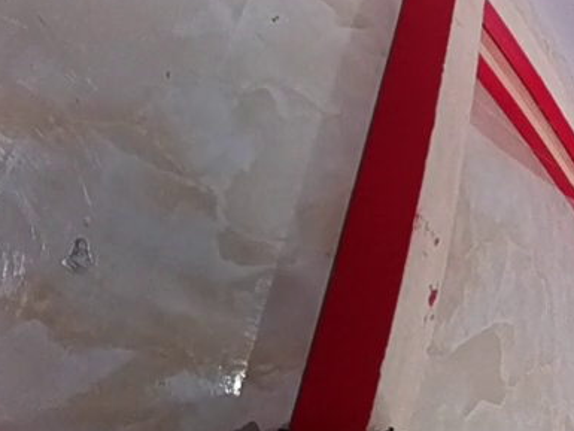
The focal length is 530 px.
Of pixel (x=374, y=224) and pixel (x=515, y=233), nearest the camera position is pixel (x=374, y=224).
Seen from the camera, pixel (x=398, y=175) lies at a depth of 119 millimeters.
Of pixel (x=219, y=215) and pixel (x=544, y=184), the camera is closer to pixel (x=219, y=215).
The distance from the camera to pixel (x=321, y=15) is 125 millimeters.
The distance between the lens and pixel (x=85, y=142) is 84 millimeters.
The 3D distance between pixel (x=544, y=184) and pixel (x=398, y=175) comes to 128 millimeters.
